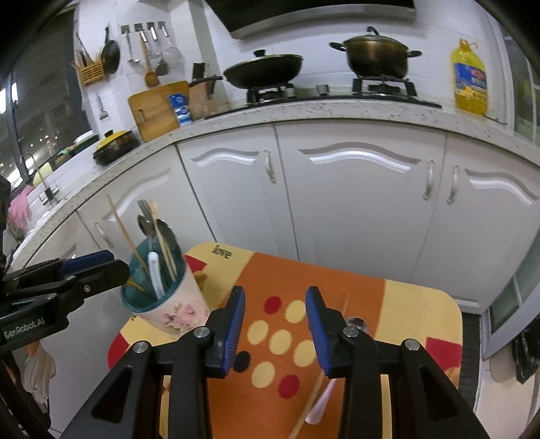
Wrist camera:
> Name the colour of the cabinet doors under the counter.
White
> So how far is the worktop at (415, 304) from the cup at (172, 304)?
approximately 359 mm
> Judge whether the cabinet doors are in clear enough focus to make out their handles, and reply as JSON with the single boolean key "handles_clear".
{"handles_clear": true}
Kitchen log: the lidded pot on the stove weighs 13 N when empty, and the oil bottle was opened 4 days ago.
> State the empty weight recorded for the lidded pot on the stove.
The lidded pot's recorded empty weight is 13 N.
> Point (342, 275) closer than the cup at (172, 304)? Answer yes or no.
no
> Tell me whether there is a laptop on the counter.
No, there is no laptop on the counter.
